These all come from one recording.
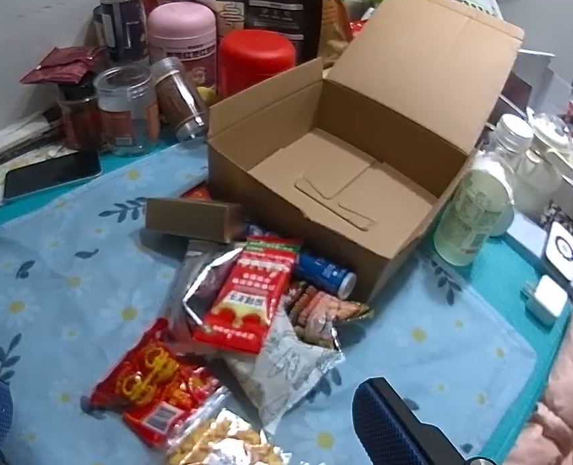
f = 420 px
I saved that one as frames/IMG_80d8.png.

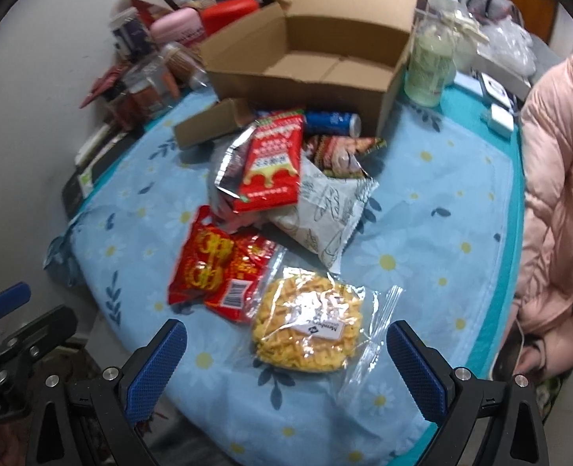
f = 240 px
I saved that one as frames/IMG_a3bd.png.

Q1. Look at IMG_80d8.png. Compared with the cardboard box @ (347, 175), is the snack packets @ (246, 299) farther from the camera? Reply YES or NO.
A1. NO.

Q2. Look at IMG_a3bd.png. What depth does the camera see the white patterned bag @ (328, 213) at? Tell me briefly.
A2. Approximately 0.192 metres.

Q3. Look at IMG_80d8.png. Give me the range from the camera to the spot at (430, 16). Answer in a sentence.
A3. I'd say 0.557 metres.

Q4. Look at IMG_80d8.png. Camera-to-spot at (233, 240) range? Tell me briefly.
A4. Roughly 0.409 metres from the viewpoint.

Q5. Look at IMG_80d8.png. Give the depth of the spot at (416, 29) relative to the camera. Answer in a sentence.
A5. Its depth is about 0.556 metres.

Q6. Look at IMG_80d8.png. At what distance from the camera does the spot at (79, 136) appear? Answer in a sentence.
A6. Its depth is about 0.532 metres.

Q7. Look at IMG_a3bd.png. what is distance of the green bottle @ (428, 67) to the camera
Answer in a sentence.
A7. The camera is 0.235 metres from the green bottle @ (428, 67).

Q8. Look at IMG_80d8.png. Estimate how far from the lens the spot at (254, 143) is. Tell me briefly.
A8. 0.519 metres, roughly.

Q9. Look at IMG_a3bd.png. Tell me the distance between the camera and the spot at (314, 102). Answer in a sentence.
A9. The spot at (314, 102) sits about 0.233 metres away.

